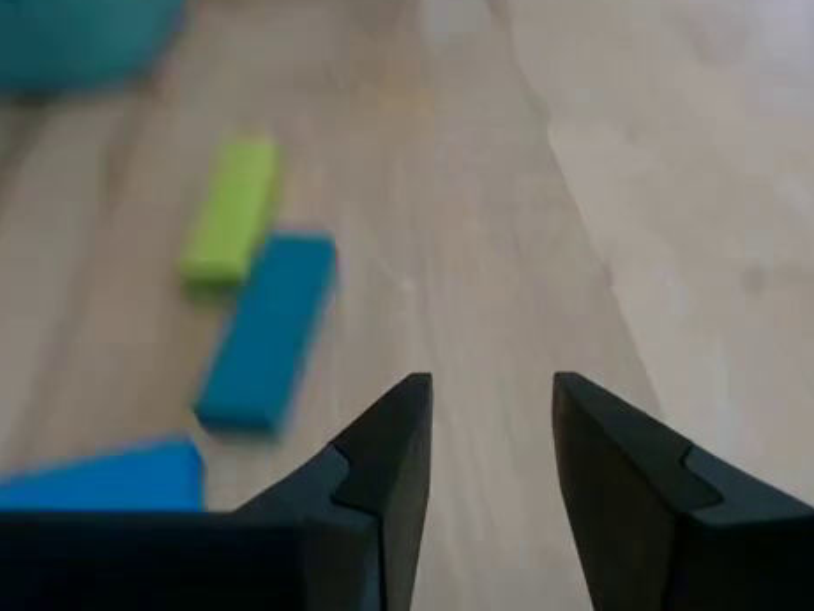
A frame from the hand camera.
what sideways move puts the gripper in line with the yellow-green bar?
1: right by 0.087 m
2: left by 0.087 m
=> 2
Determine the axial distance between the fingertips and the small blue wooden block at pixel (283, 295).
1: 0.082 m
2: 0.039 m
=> 1
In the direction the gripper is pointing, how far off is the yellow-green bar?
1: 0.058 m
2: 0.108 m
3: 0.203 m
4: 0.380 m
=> 2
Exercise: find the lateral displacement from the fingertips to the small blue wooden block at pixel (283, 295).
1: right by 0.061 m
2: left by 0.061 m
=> 2
